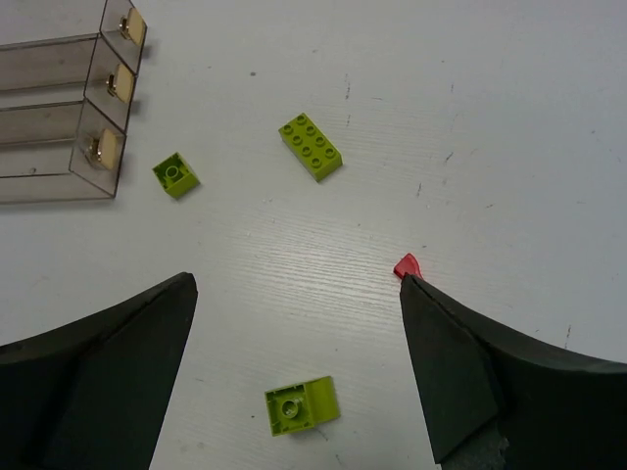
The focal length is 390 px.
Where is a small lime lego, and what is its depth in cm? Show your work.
Position in the image: (304, 405)
Endpoints: (296, 384), (307, 428)
Size in the image = √((307 − 296)² + (428 − 384)²) = 45 px
Real size ≈ 3.2 cm
Depth = focal length × real size ÷ size in the image = 390 × 3.2 ÷ 45 = 27.7 cm
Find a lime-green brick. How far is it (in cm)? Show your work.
Position in the image: (304, 137)
Endpoints: (290, 121), (332, 172)
Size in the image = √((332 − 290)² + (172 − 121)²) = 66 px
Real size ≈ 6.7 cm
Depth = focal length × real size ÷ size in the image = 390 × 6.7 ÷ 66 = 39.6 cm
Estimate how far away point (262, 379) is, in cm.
32.9
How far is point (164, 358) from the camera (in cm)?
12.2
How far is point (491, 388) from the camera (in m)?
0.08
